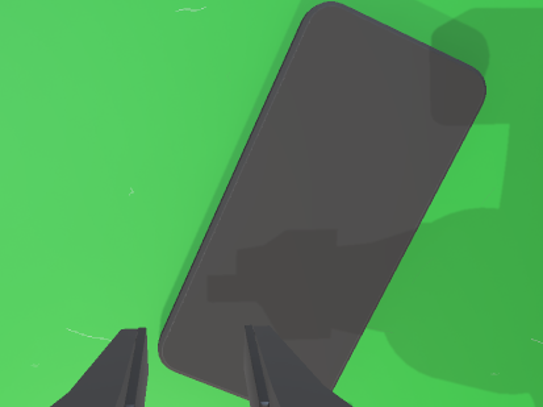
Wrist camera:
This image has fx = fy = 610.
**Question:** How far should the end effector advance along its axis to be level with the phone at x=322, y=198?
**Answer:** 8.2 cm.

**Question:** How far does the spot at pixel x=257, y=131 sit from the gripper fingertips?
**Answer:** 9.7 cm.

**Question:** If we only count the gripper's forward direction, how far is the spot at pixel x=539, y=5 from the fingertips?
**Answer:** 9.5 cm.

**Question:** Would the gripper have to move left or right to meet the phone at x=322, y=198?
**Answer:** Right.

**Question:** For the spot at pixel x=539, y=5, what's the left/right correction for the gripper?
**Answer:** Right: 12.6 cm.

